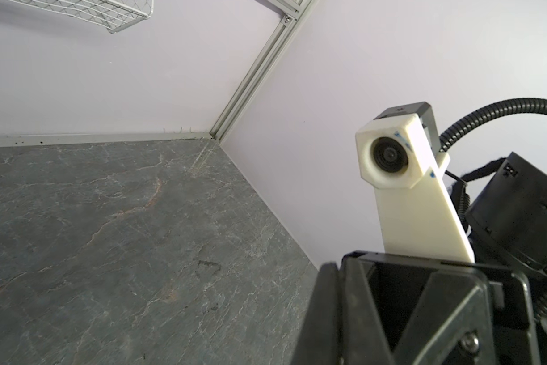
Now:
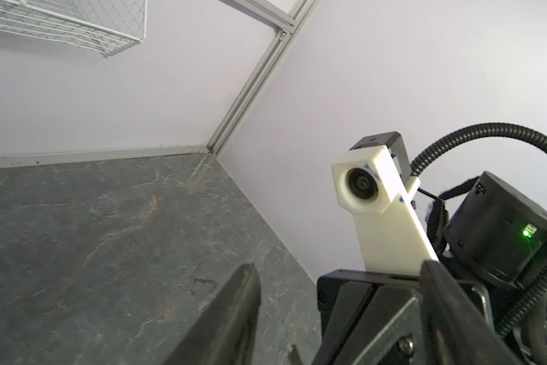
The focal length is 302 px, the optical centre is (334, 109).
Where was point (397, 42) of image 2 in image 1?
[404, 29]
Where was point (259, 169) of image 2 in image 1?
[263, 155]
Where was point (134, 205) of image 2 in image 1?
[138, 187]
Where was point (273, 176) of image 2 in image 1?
[276, 162]
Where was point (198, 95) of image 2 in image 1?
[202, 80]
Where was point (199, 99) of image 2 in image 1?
[202, 84]
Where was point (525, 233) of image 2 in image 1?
moved
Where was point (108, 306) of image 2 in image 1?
[114, 284]
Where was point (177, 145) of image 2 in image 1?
[180, 130]
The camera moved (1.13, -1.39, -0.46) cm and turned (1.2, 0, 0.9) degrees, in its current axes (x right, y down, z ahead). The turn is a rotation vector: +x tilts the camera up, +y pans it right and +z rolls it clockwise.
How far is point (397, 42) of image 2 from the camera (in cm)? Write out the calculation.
Same point in image 1: (404, 29)
Lens distortion: small
Corrected for the turn = (404, 29) rotated by (-1.2, 0, -0.9) degrees = (402, 35)
Disparity in y = 35 - 42 = -7 px, too small to triangulate
Depth by eye ~ 70.3 cm
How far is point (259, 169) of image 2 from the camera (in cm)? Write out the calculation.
Same point in image 1: (263, 155)
Lens distortion: small
Corrected for the turn = (263, 155) rotated by (-1.2, 0, -0.9) degrees = (264, 163)
Disparity in y = 163 - 169 = -6 px, too small to triangulate
Depth by eye ~ 79.8 cm
